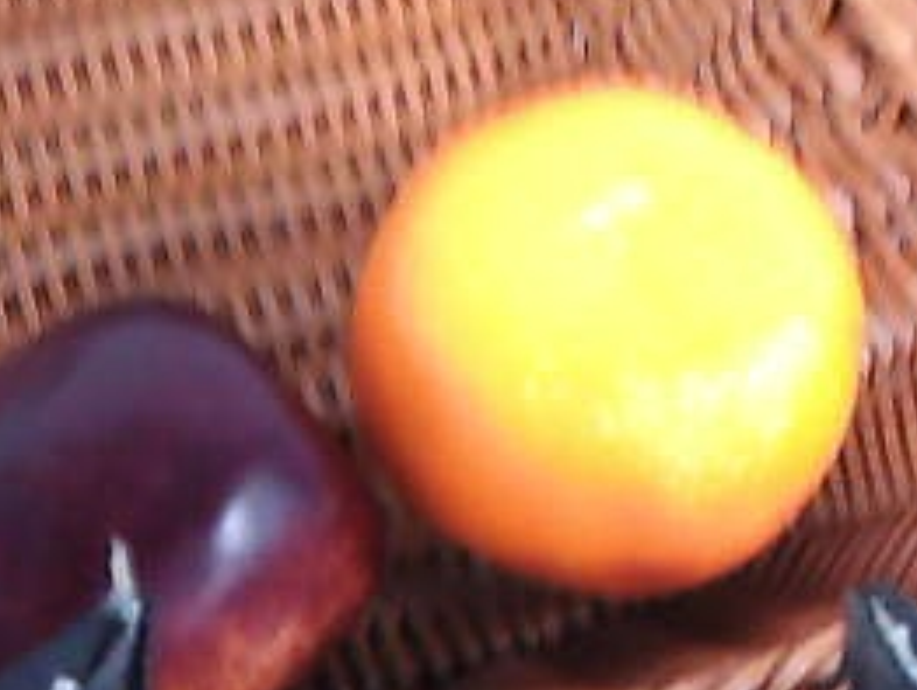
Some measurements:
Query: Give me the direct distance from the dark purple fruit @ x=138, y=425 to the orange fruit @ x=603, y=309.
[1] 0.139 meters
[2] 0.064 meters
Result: 2
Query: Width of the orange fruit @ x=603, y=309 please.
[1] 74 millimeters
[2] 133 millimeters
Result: 1
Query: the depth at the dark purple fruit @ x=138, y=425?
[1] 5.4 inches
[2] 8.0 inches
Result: 2
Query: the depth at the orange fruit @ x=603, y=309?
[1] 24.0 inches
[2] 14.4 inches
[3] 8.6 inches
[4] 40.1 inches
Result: 3
